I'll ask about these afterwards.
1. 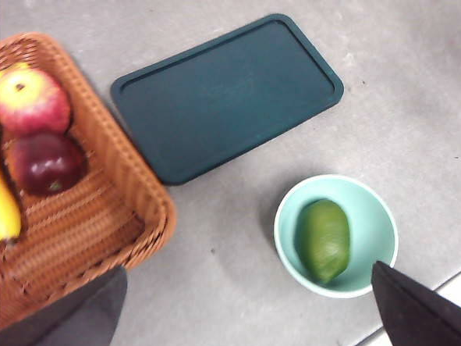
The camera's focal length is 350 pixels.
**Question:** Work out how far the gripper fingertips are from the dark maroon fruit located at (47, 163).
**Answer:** ~0.293 meters

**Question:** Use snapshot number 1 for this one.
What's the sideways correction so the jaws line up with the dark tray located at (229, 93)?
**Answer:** left by 0.028 meters

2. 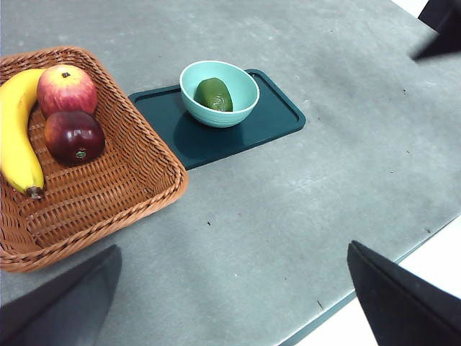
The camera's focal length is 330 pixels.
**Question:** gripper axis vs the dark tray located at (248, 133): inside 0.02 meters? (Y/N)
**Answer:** N

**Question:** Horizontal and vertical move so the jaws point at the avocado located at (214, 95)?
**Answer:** left by 0.032 meters, up by 0.010 meters

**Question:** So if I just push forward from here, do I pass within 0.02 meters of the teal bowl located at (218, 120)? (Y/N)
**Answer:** N

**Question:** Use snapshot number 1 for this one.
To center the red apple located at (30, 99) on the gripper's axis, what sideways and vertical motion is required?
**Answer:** left by 0.215 meters, up by 0.030 meters

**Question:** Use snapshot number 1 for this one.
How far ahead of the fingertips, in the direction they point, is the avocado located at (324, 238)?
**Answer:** ~0.201 meters

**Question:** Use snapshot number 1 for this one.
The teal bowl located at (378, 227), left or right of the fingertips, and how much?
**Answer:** right by 0.128 meters

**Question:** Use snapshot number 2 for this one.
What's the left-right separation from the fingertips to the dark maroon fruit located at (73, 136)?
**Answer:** left by 0.182 meters

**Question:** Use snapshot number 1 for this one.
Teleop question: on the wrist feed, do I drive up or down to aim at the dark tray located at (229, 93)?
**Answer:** up

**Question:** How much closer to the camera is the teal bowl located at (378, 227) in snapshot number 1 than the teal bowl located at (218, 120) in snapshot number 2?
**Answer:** 0.105 meters

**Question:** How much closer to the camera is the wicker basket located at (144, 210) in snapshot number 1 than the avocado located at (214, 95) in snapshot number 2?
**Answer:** 0.128 meters

